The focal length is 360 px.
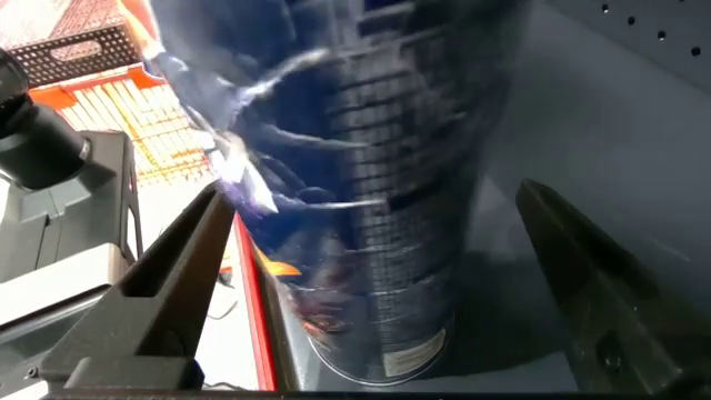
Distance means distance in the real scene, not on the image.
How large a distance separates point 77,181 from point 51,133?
5.8 cm

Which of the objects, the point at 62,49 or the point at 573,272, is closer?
the point at 573,272

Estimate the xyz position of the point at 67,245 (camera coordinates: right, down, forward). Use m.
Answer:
(-0.306, 0.049, 0.383)

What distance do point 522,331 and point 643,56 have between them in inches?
9.34

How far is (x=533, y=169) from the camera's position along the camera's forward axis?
233 mm

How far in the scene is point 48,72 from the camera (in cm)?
59.5

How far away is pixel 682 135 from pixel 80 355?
1.062 ft

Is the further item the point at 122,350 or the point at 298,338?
the point at 298,338

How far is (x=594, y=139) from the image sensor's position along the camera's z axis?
0.798 feet

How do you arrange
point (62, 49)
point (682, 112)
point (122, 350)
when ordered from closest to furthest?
point (122, 350), point (682, 112), point (62, 49)

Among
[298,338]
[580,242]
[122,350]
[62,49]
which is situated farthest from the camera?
[62,49]

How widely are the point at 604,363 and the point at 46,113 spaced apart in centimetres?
53.2

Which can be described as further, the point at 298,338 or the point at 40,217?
the point at 40,217

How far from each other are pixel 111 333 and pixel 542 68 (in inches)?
12.97

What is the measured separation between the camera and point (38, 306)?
335 mm

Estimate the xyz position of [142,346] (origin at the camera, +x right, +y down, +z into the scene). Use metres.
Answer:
(-0.038, 0.027, 0.065)

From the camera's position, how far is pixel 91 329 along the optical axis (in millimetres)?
67

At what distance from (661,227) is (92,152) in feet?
1.87

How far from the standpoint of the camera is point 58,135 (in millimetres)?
413

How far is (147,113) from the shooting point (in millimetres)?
688

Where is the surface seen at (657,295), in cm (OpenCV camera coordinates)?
(6.3, 2.0, 7.5)

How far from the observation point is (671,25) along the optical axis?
246mm

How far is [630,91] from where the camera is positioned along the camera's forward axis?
0.874 feet
